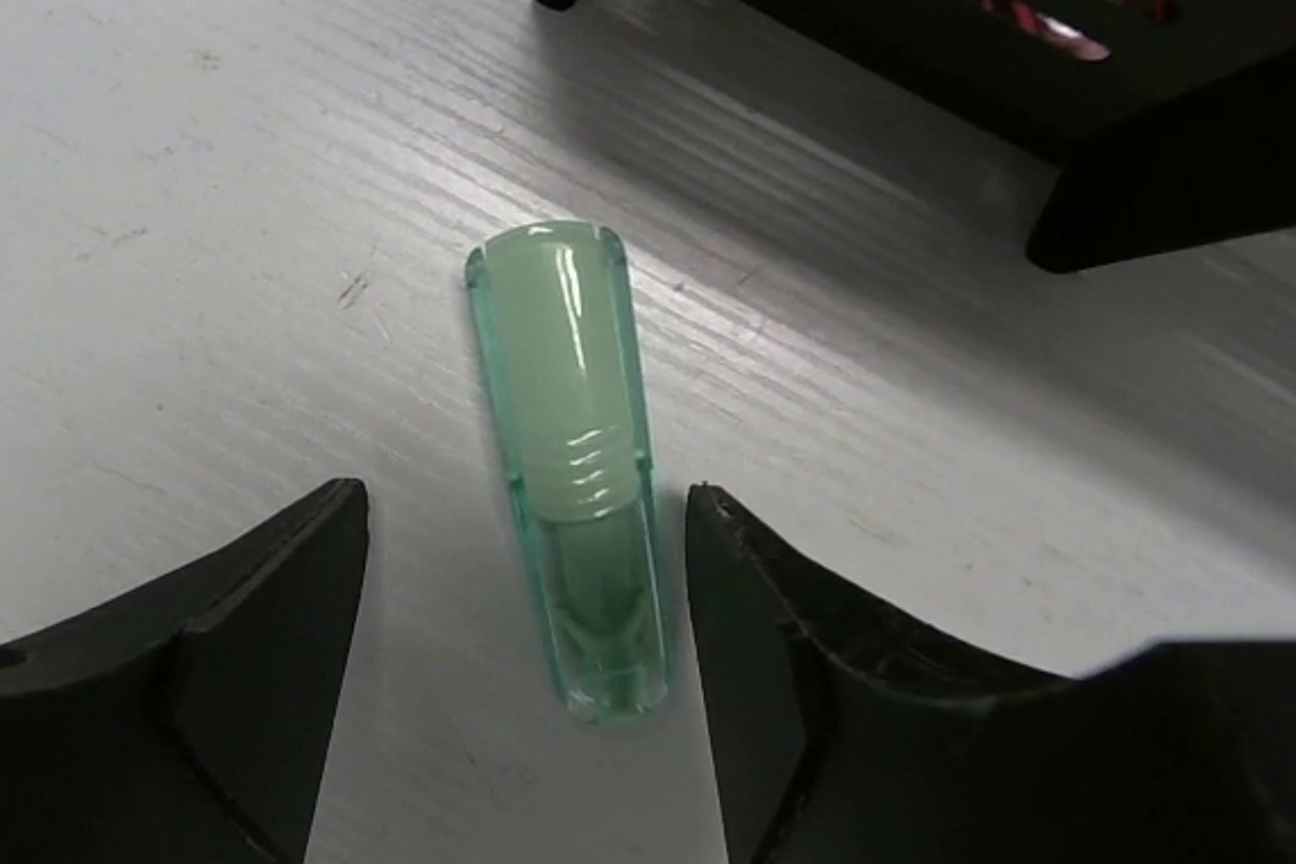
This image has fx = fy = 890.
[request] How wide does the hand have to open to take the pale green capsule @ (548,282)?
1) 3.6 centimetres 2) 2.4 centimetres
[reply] 2
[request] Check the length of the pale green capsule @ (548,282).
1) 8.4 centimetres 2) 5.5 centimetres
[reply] 1
